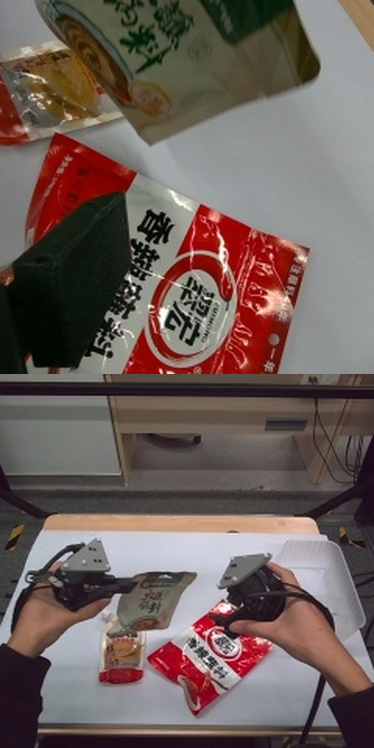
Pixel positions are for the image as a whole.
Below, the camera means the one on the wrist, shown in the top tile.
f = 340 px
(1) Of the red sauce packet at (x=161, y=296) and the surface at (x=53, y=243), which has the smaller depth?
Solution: The surface at (x=53, y=243).
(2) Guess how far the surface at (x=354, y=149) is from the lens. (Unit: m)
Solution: 0.338 m.
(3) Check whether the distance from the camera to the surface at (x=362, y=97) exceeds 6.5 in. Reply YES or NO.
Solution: YES.
